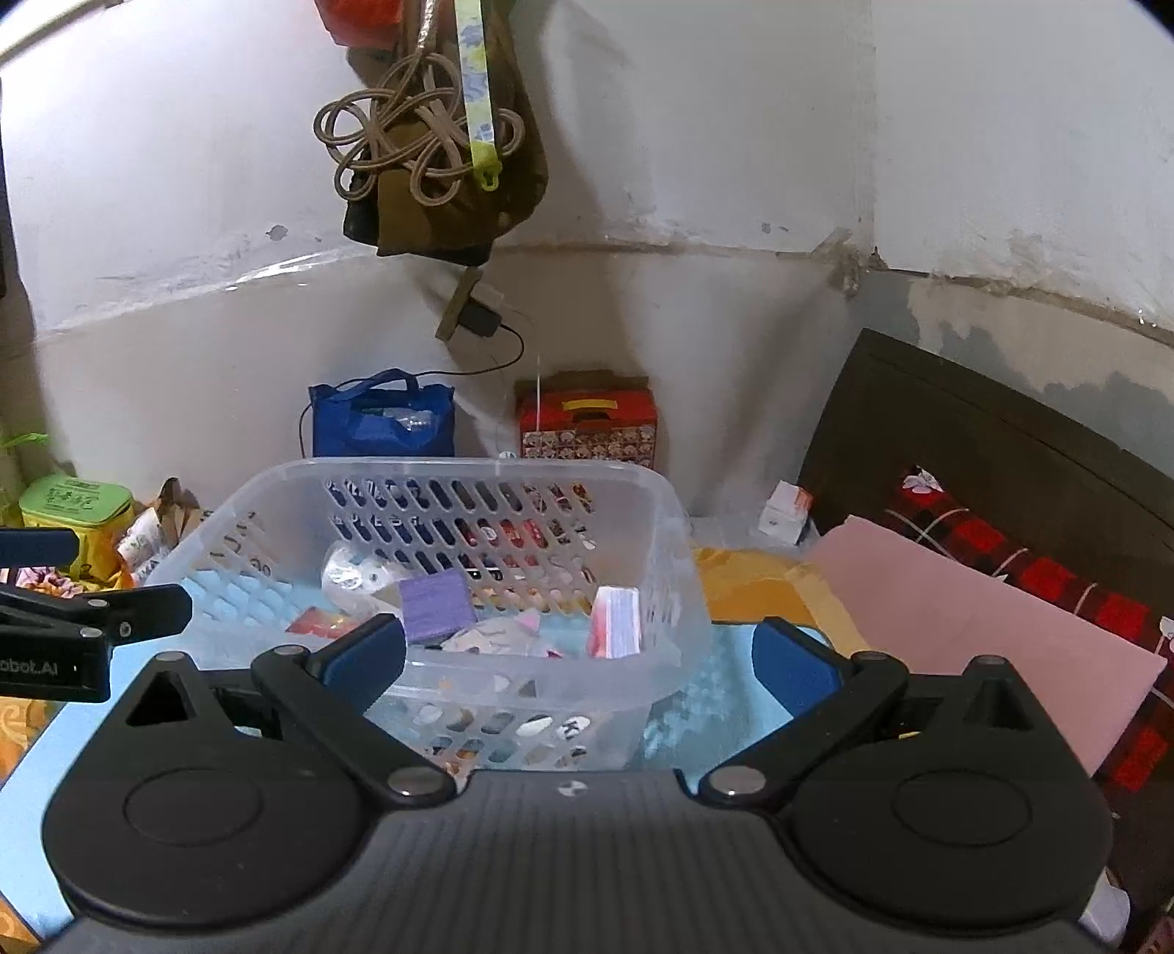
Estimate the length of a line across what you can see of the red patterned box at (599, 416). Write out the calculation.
Physical span: about 26.8 cm
Edges: (515, 410), (658, 421)
Span in pixels = sqrt((658 - 515)^2 + (421 - 410)^2) = 143 px
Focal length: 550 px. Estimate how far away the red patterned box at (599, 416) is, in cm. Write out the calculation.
Depth = focal length * physical span / span in pixels = 550 * 26.8 / 143 = 103.1 cm
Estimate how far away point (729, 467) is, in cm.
117.4
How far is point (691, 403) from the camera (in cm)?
108.5
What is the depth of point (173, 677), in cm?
6.8
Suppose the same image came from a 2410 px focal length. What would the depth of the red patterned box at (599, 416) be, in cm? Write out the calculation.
Depth = focal length * physical span / span in pixels = 2410 * 26.8 / 143 = 451.7 cm
